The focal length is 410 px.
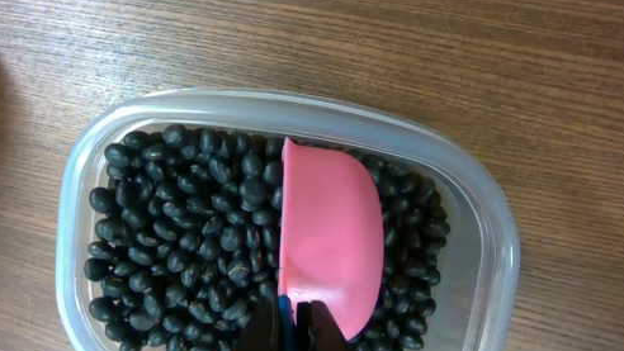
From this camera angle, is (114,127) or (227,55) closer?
(114,127)

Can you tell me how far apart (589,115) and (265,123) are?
146 mm

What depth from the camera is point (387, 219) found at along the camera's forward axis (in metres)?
0.167

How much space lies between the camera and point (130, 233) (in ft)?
0.510

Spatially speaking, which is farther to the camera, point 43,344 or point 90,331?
point 43,344

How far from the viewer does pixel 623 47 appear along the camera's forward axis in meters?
0.180

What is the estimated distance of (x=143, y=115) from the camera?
0.142 m

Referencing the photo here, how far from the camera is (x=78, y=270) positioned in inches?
6.07

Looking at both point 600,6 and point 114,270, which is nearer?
point 114,270

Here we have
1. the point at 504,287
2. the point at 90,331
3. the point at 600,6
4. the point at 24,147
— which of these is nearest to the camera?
the point at 504,287

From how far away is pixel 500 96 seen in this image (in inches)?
7.49

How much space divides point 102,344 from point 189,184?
73mm

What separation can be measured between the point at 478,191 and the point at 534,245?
0.092 meters

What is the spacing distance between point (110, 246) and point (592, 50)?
0.716 feet

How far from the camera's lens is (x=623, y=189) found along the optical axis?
7.38 inches

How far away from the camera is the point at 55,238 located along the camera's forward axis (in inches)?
9.33

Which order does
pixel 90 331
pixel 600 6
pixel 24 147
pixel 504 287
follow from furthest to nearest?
pixel 24 147
pixel 600 6
pixel 90 331
pixel 504 287

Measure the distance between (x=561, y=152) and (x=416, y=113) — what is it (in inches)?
2.61

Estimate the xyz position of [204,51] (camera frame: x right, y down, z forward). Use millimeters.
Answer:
(-55, -64, 209)

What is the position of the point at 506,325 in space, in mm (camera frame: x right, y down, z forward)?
(63, 49, 137)

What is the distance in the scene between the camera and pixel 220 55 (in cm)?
20.8

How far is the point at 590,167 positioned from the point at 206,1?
0.652 feet

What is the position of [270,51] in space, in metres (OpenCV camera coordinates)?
(-0.021, -0.062, 0.204)
